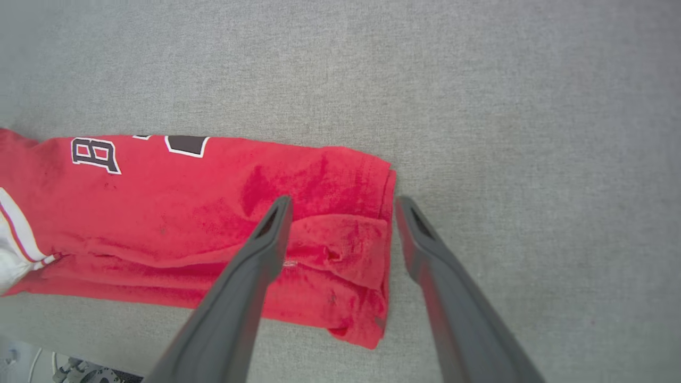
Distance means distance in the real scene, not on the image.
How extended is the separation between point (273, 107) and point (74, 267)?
0.222 m

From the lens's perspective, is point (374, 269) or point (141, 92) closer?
point (374, 269)

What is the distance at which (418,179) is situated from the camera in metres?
0.185

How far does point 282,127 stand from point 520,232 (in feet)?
0.609

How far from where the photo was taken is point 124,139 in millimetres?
223

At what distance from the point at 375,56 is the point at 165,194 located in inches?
7.90

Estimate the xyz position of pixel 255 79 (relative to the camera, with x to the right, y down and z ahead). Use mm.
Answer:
(-70, -92, 219)

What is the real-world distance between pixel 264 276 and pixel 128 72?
29.0 centimetres

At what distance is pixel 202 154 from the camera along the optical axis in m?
0.204

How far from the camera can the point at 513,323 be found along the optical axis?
0.167 metres

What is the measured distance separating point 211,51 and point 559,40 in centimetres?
28.3

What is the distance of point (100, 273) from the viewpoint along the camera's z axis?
21.0 cm

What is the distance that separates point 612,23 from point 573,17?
29 millimetres

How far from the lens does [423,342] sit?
177 millimetres

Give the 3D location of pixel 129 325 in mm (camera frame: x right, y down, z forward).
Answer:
(-185, 121, 223)

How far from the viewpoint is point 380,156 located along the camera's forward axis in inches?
7.55

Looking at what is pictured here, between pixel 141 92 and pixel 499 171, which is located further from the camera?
pixel 141 92

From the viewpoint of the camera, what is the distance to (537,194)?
0.172 metres

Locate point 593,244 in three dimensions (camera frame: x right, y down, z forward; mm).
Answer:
(166, 36, 163)

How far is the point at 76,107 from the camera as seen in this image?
0.258 m
